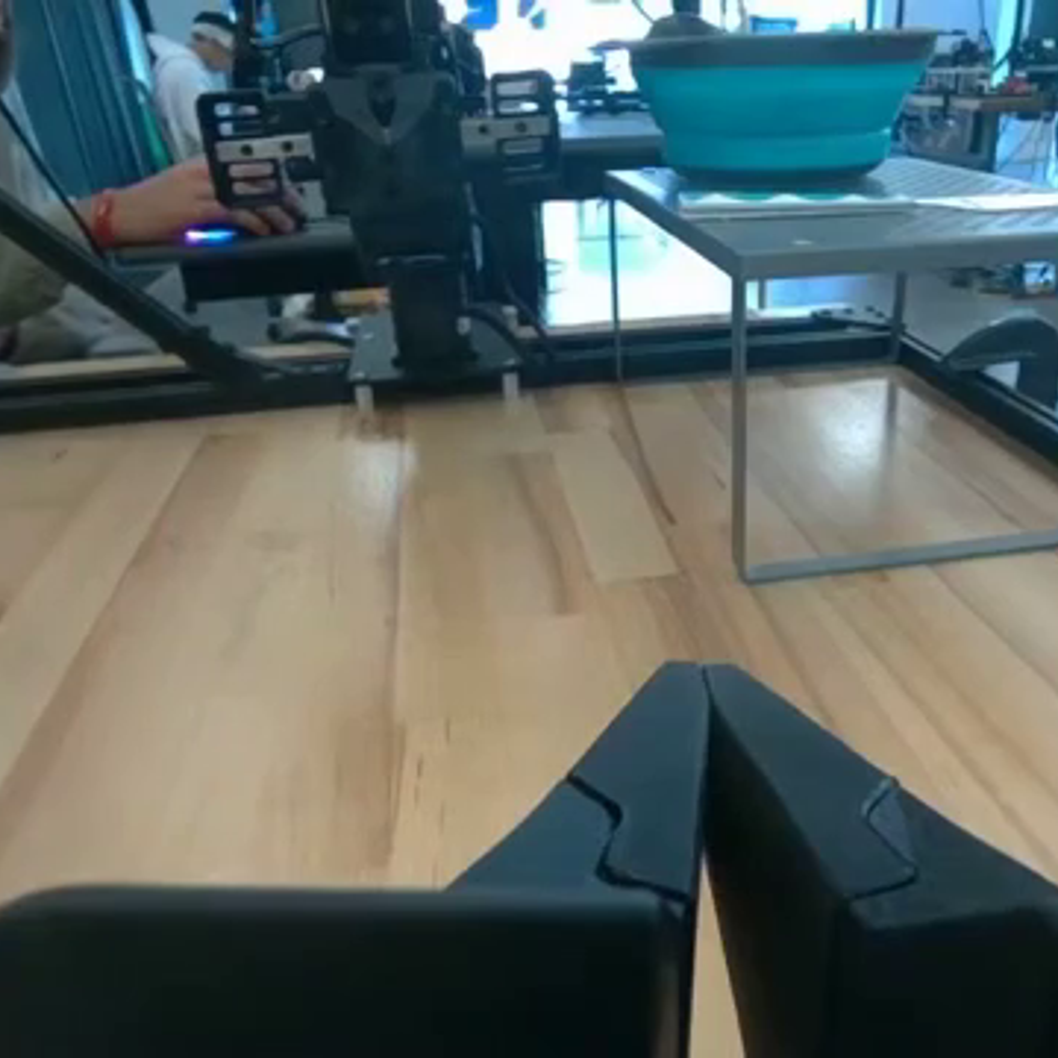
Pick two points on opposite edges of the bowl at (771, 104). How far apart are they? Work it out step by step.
Actual size: about 13.8 cm
Edges: (653, 115), (899, 106)
Size in pixels = sqrt((899 - 653)^2 + (115 - 106)^2) = 246 px
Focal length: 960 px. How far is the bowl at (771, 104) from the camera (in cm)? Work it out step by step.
Depth = focal length * actual size / size in pixels = 960 * 13.8 / 246 = 53.9 cm
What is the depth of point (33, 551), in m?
0.501
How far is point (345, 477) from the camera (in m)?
0.580
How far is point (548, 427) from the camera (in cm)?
65.0
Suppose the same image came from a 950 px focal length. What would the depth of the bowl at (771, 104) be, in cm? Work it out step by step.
Depth = focal length * actual size / size in pixels = 950 * 13.8 / 246 = 53.3 cm
